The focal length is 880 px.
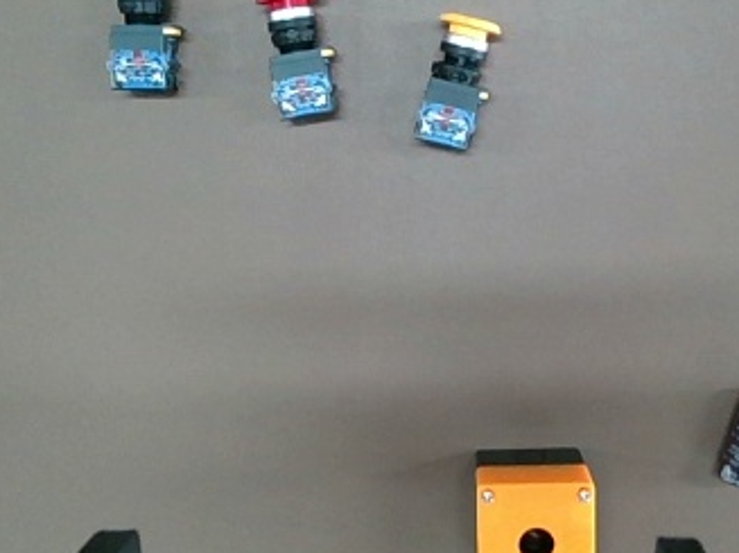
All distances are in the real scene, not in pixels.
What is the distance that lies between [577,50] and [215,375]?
31.8 cm

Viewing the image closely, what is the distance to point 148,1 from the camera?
21.35 inches

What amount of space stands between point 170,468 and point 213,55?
277 mm

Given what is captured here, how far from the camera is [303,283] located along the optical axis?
0.583 m

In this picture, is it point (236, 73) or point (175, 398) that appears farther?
point (175, 398)

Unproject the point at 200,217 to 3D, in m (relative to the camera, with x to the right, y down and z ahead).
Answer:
(-0.109, -0.039, 0.584)

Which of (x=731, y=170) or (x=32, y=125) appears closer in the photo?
(x=731, y=170)

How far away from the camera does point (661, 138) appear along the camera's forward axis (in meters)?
0.543

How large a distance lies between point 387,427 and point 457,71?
0.239 m

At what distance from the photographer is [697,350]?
56.2 centimetres

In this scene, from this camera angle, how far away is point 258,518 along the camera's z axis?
613mm

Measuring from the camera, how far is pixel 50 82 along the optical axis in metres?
0.580

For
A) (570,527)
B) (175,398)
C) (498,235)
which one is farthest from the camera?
(175,398)

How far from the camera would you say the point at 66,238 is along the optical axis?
595mm

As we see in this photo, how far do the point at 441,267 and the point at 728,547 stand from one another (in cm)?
27.6

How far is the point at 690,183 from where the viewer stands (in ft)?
1.789

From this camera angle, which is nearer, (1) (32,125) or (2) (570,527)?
(2) (570,527)

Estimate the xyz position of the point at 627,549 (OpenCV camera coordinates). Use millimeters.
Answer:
(177, 187, 589)

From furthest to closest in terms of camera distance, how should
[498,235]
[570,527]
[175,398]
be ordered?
[175,398] > [498,235] > [570,527]

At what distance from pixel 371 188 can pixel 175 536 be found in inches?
10.82

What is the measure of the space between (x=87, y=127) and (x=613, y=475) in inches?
16.38

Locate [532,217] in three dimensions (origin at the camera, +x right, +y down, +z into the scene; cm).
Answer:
(10.6, -3.8, 56.0)

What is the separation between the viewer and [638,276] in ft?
1.832
